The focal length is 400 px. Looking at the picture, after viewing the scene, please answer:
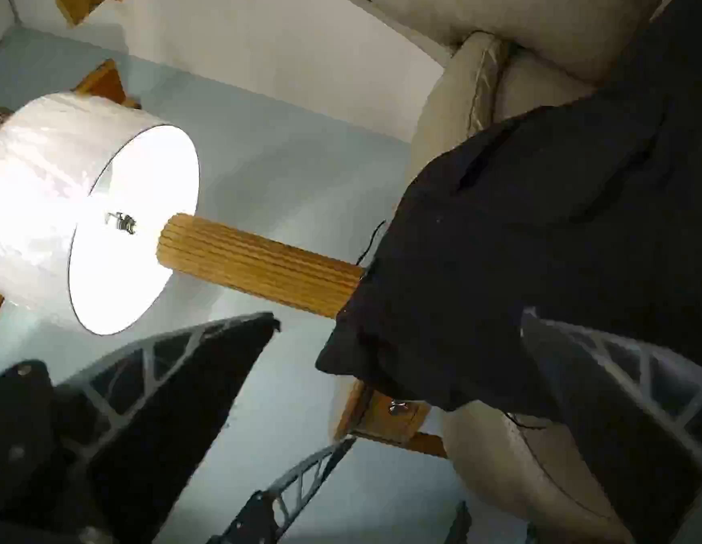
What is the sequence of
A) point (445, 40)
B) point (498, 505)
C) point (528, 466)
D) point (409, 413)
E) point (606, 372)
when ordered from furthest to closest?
point (409, 413) > point (445, 40) > point (498, 505) > point (528, 466) > point (606, 372)

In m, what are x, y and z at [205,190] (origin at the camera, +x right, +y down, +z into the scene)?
(-0.488, -0.265, 1.299)

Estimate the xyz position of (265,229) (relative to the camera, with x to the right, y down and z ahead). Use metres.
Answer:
(-0.277, -0.132, 1.271)

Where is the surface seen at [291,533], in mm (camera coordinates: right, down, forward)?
(-151, 641, 959)

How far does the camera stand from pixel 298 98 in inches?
57.19

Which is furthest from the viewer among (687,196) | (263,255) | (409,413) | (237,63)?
(237,63)

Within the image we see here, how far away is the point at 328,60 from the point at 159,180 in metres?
0.72

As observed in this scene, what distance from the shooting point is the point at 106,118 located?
2.221 feet

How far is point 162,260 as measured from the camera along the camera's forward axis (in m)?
0.79

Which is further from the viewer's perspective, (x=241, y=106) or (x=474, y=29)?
(x=241, y=106)

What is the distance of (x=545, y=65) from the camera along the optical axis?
452 mm

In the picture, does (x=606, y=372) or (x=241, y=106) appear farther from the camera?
(x=241, y=106)

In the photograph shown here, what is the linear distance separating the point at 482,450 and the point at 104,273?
0.88m

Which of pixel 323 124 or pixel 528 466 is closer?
pixel 528 466

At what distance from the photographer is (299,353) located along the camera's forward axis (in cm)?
112.7

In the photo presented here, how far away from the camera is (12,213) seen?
58.7 cm

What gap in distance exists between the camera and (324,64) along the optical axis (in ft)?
4.18

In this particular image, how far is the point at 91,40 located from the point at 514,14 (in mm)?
1809

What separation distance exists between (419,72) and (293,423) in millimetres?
1119

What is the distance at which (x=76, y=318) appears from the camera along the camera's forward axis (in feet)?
2.24

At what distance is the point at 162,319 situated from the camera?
1.11 m

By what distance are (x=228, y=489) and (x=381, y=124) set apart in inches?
50.17

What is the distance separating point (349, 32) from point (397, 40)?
0.515ft
